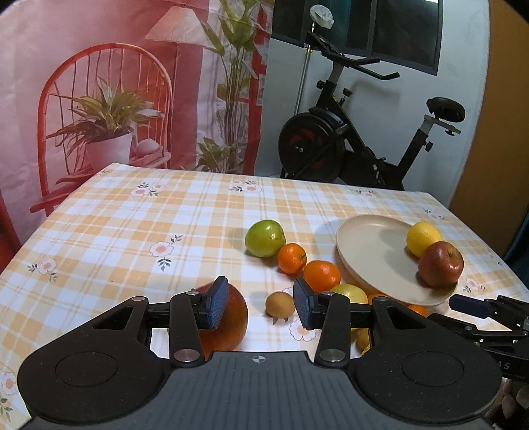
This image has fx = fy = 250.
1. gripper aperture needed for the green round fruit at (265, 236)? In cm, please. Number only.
4.8
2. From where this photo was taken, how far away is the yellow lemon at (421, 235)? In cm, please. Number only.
30.3
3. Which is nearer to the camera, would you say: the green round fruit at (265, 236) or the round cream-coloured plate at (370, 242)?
green round fruit
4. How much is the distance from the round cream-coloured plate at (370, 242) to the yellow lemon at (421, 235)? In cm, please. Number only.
8.2
